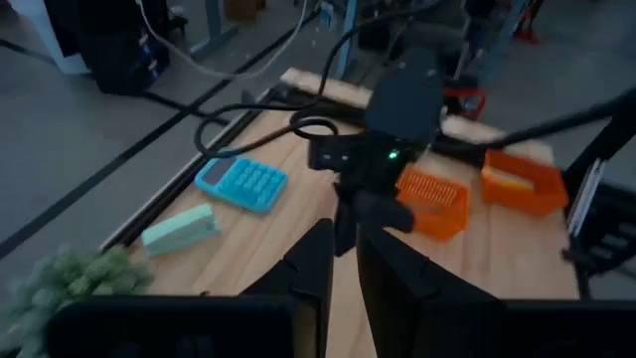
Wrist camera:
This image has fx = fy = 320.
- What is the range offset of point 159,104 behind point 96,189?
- ~547 millimetres
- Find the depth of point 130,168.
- ~1785 millimetres
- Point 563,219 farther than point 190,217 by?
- ~154 millimetres
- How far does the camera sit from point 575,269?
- ~583 millimetres
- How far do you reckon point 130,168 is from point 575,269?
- ~1957 millimetres
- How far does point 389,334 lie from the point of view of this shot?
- ~75 millimetres
